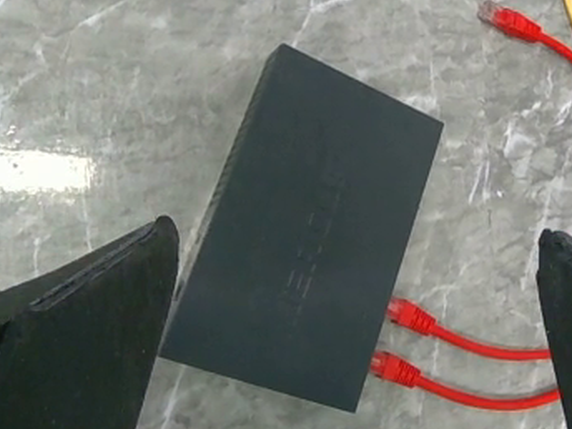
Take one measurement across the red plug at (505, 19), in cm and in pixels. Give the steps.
Actual size ≈ 4.5 cm
Opposite edges: (479, 7), (540, 37)
Apparent size = sqrt((540 - 479)^2 + (37 - 7)^2) = 68 px
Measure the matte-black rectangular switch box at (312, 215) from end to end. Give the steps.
Actual size ≈ 15.6 cm
Opposite edges: (256, 384), (357, 81)
Apparent size = sqrt((357 - 256)^2 + (384 - 81)^2) = 319 px
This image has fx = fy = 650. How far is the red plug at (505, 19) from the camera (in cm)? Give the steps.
Depth = focal length * actual size / apparent size = 650 * 4.5 / 68 = 43.0 cm
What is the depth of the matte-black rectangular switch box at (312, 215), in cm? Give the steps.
Depth = focal length * actual size / apparent size = 650 * 15.6 / 319 = 31.8 cm
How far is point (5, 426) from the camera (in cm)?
8.3
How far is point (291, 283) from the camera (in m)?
0.312
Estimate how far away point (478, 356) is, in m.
0.377
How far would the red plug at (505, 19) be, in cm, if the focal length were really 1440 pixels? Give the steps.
Depth = focal length * actual size / apparent size = 1440 * 4.5 / 68 = 95.3 cm
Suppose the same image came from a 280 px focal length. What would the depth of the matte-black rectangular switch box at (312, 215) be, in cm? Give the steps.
Depth = focal length * actual size / apparent size = 280 * 15.6 / 319 = 13.7 cm
